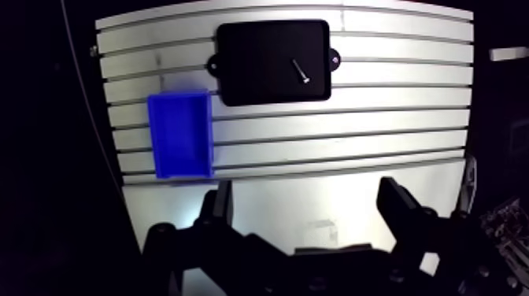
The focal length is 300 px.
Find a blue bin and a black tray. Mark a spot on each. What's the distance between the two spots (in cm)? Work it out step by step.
Blue bin: at (182, 134), depth ≈ 57.0 cm
Black tray: at (252, 62), depth ≈ 52.4 cm
Difference in the image plane ≈ 18.4 cm
Depth difference = 57.0 − 52.4 = 4.6 cm
Straight-line distance = √(difference in the image plane² + depth difference²) = √(18.4² + 4.6²) = 19.0 cm
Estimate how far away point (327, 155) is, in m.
0.599
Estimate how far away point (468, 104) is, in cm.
56.3
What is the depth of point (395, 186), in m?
0.149
